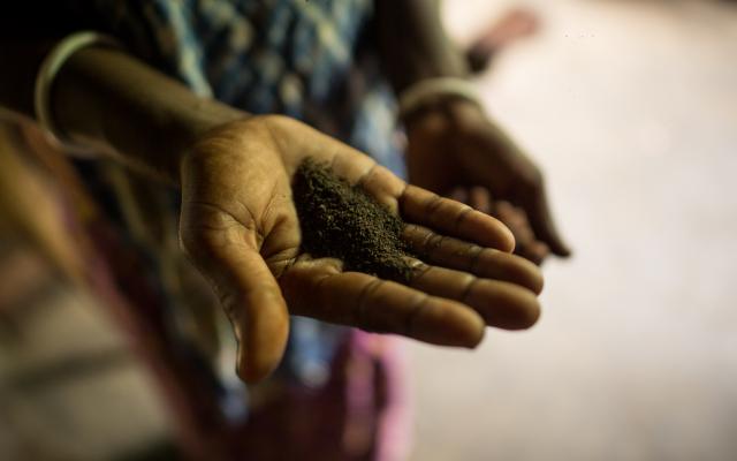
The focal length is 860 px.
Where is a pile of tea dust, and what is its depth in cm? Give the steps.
Location: (348, 225)
Edges: (294, 176), (410, 278)
Apparent size = √((410 − 294)² + (278 − 176)²) = 154 px
True size ≈ 6.5 cm
Distance = focal length × true size / apparent size = 860 × 6.5 / 154 = 36.3 cm
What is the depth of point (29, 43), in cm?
43.3
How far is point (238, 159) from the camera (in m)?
0.354
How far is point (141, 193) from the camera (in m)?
0.459
